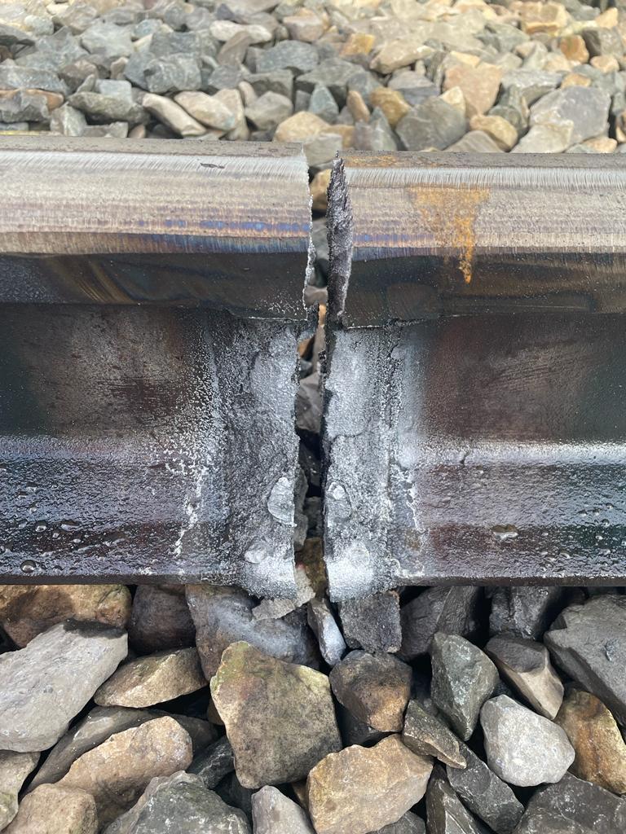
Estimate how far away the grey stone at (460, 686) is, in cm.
30.6
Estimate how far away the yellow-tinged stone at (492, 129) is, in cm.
66.4
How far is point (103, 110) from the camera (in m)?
0.605
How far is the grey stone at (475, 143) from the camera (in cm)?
64.1
